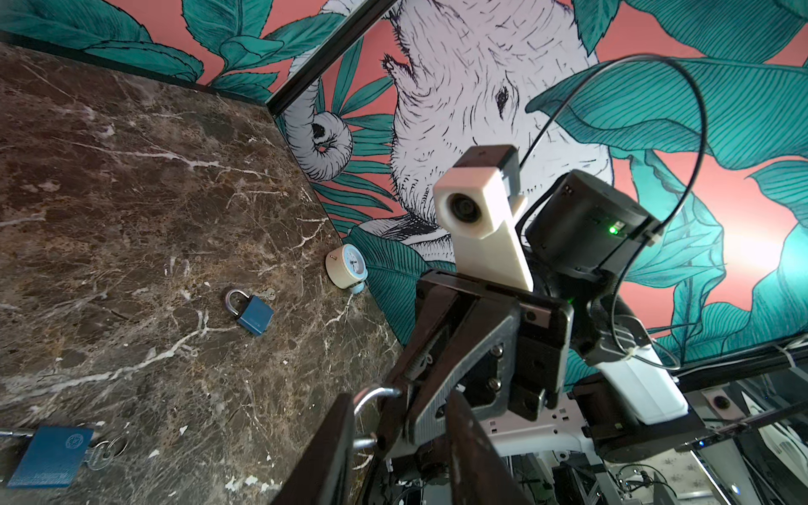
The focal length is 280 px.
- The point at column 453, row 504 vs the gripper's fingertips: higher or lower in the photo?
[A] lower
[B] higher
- A
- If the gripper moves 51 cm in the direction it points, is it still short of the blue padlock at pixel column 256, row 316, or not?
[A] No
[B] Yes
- A
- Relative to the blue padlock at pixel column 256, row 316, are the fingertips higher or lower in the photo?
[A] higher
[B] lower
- B
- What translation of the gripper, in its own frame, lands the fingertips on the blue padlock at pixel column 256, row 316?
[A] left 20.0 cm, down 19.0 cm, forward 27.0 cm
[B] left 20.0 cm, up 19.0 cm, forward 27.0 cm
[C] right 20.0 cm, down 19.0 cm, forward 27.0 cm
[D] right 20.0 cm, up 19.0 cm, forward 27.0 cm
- A
